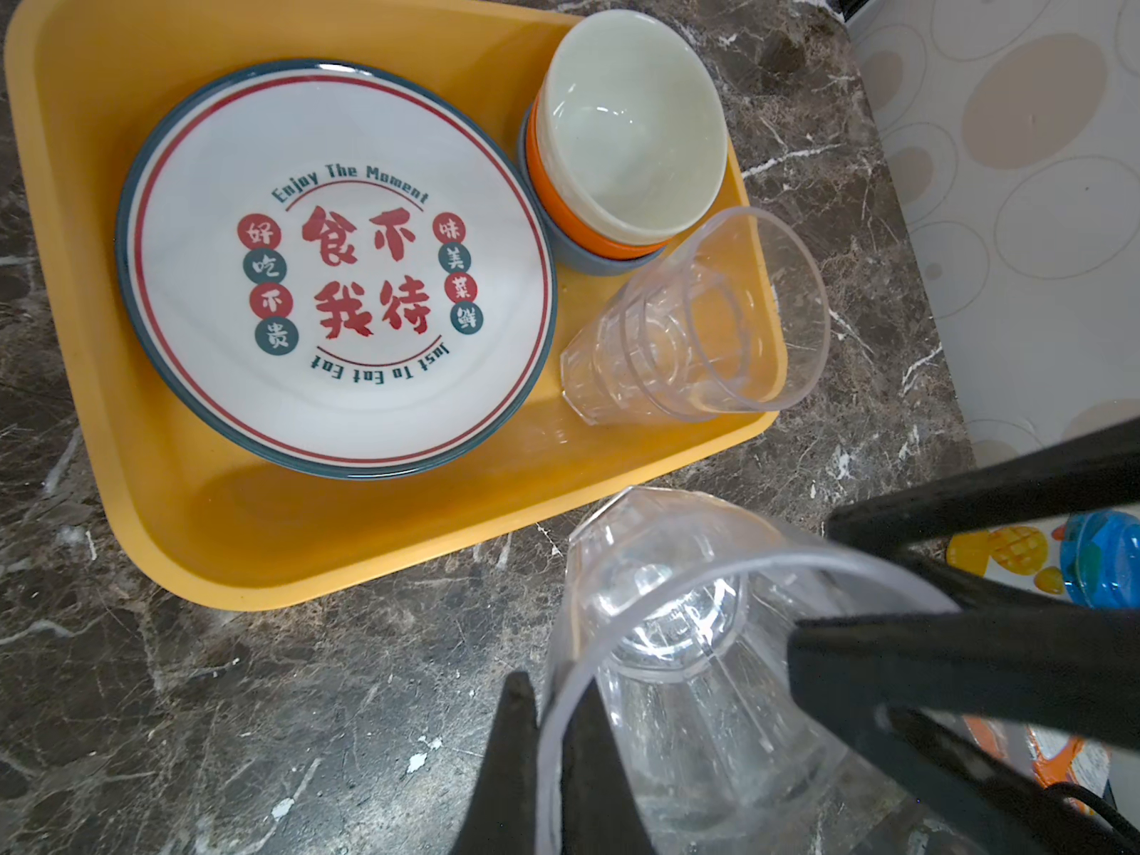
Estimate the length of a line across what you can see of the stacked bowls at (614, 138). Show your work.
Actual span ≈ 12.2 cm
Endpoints: (537, 193), (708, 73)
Apparent span = √((708 - 537)² + (193 - 73)²) = 209 px
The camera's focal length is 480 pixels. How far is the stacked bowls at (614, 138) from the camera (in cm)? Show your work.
Distance = focal length × actual span / apparent span = 480 × 12.2 / 209 = 28.0 cm
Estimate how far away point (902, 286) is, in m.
0.501
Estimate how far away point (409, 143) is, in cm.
26.4
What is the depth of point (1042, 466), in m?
0.093
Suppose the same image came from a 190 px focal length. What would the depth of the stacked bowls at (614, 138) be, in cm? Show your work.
Distance = focal length × actual span / apparent span = 190 × 12.2 / 209 = 11.1 cm
